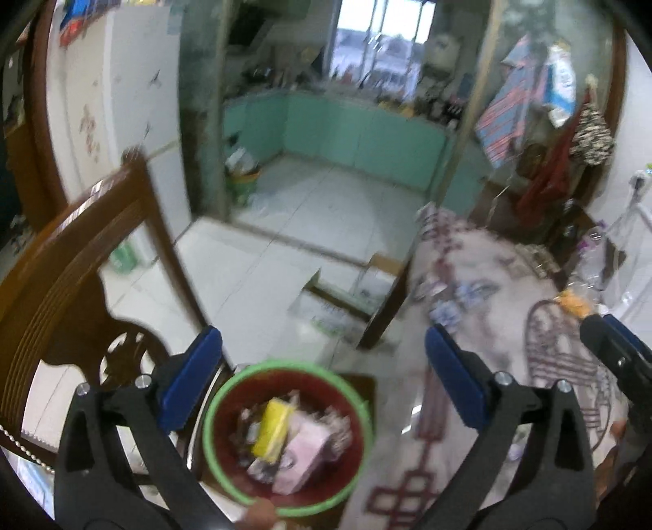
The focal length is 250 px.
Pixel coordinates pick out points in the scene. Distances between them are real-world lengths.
1. Calculate the distance from the point at (x=440, y=115) to the point at (x=249, y=272). Use a full sentence.
The point at (x=440, y=115) and the point at (x=249, y=272) sit about 7.8 ft from each other.
2. If I drew a straight line from the point at (x=315, y=186) to the point at (x=394, y=119), how long would it be? Use a full sentence.
The vector from the point at (x=315, y=186) to the point at (x=394, y=119) has a length of 3.3 ft.
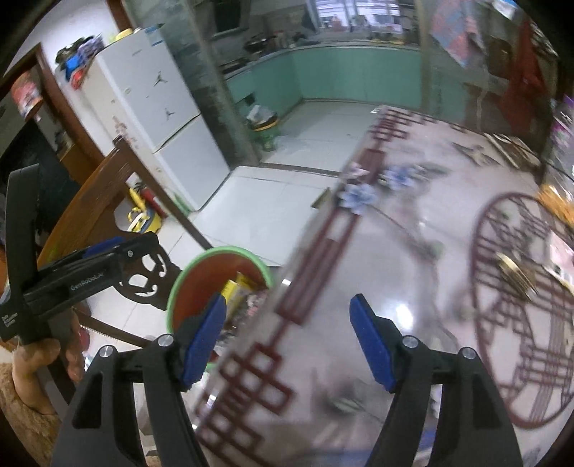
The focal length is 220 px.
3. Calculate the distance from the point at (x=140, y=297) to the point at (x=194, y=212). Use a full sentence.
The point at (x=140, y=297) and the point at (x=194, y=212) sit about 4.2 ft from each other.
4. If I drew a straight line from the point at (x=197, y=248) to the point at (x=193, y=244), how long would it be? Use a full sentence.
The vector from the point at (x=197, y=248) to the point at (x=193, y=244) has a length of 0.2 ft.
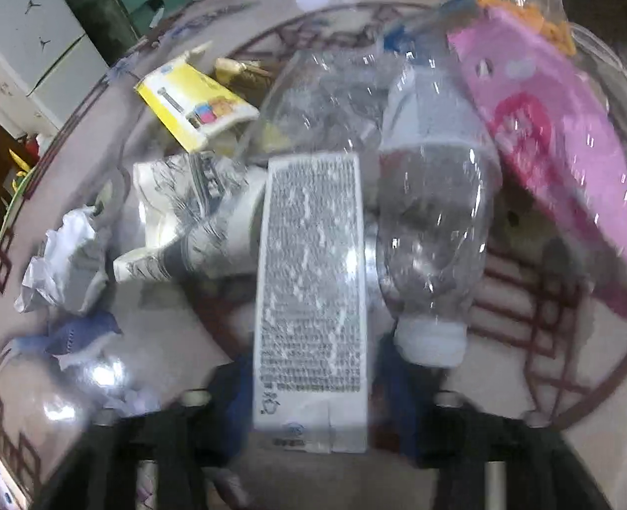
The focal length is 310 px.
5. Calculate the distance from the point at (x=358, y=350) to the point at (x=541, y=186). Use a full sentence.
The point at (x=358, y=350) and the point at (x=541, y=186) sit about 0.4 ft from each other.
6. If I drew a straight line from the point at (x=149, y=305) to the point at (x=341, y=416), how long would it be? Use a full sentence.
The vector from the point at (x=149, y=305) to the point at (x=341, y=416) has a length of 0.4 ft.
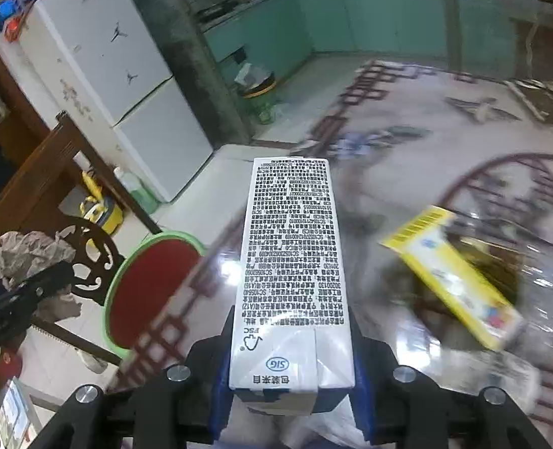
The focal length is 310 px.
7. Calculate the distance from the point at (x=61, y=65) to the point at (x=106, y=12). Use a full sentence.
The point at (x=61, y=65) and the point at (x=106, y=12) sit about 1.1 ft from each other.
8. If I drew a straight line from the point at (x=255, y=373) to the point at (x=251, y=76), how long would it be? Use a full sentence.
The vector from the point at (x=255, y=373) to the point at (x=251, y=76) has a length of 6.6 ft.
